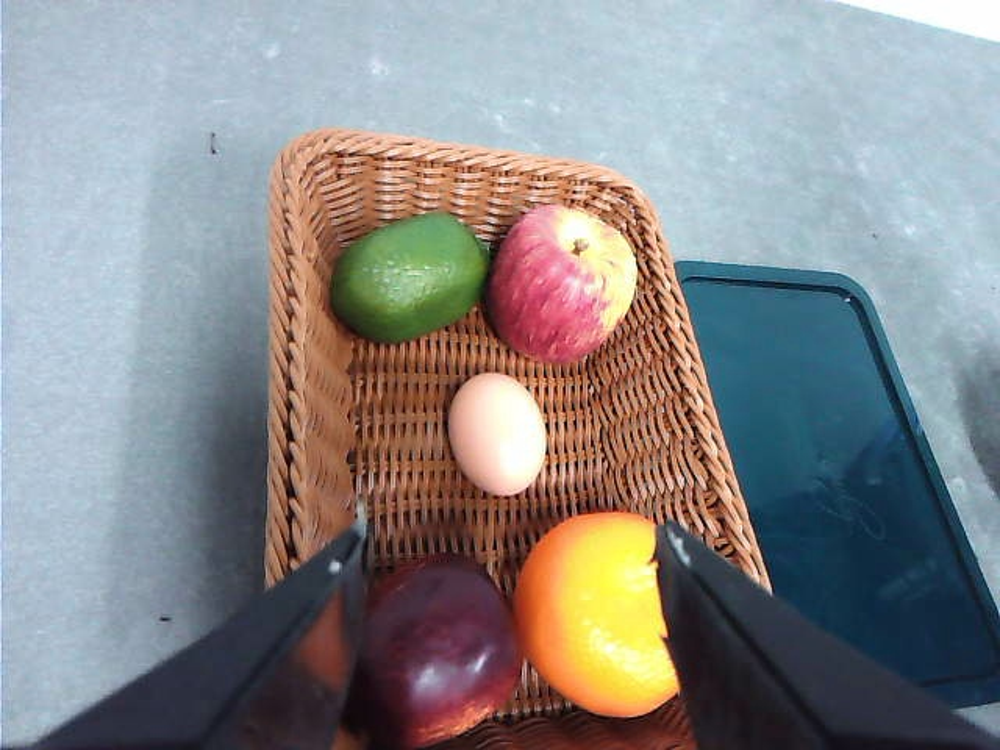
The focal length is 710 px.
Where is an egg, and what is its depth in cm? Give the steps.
Location: (494, 417)
Opposite edges: (497, 374), (497, 494)
Span in the image = 494 - 374 = 120 px
Actual span: about 5.5 cm
Depth = focal length * actual span / span in the image = 710 * 5.5 / 120 = 32.5 cm
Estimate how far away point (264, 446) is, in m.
0.33
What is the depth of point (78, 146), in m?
0.37
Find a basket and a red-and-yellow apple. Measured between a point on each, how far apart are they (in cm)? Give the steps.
Basket: at (355, 414), depth: about 33.3 cm
Red-and-yellow apple: at (560, 289), depth: about 32.5 cm
Offset in the image plane: about 11.2 cm
Depth offset = 33.3 - 32.5 = 0.8 cm
Straight-line distance = sqrt(offset in the image plane^2 + depth offset^2) = sqrt(11.2^2 + 0.8^2) = 11.2 cm
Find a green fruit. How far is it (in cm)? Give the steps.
Location: (411, 277)
Opposite edges: (335, 308), (485, 246)
Span in the image = sqrt((485 - 335)^2 + (308 - 246)^2) = 162 px
Actual span: about 7.7 cm
Depth = focal length * actual span / span in the image = 710 * 7.7 / 162 = 33.7 cm
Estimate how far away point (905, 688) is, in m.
0.08
